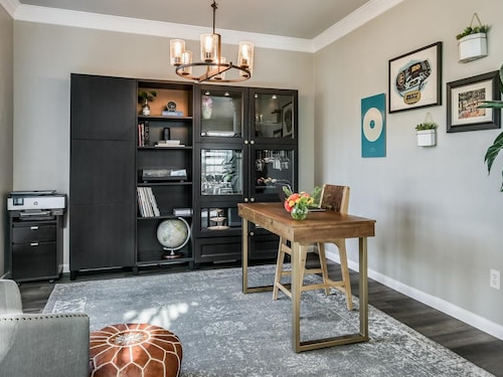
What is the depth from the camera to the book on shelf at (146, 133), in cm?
448.4
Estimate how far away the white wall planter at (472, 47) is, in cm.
280.7
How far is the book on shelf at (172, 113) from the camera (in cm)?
457.0
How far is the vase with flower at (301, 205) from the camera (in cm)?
267.8
